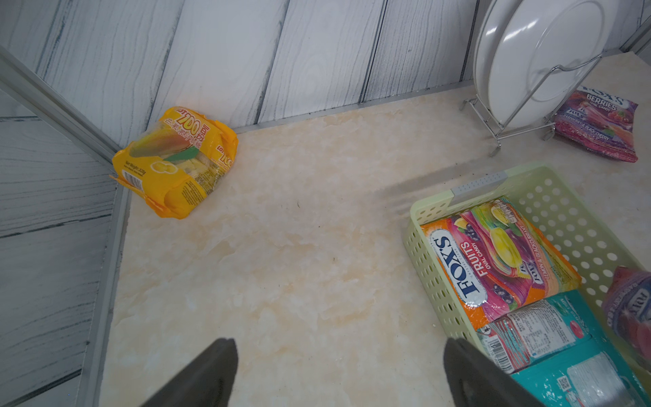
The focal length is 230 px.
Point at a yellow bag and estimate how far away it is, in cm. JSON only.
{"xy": [173, 166], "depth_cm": 35.2}
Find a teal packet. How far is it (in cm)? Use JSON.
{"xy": [543, 328], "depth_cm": 26.7}
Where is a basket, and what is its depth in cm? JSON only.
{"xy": [546, 199], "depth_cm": 31.1}
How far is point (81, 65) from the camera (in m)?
0.33
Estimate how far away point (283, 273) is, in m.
0.33
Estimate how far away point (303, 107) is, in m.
0.47
